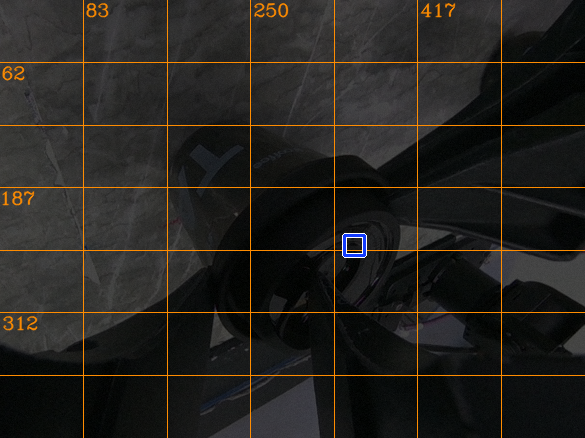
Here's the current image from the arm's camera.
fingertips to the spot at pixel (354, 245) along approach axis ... 0.2 inches.
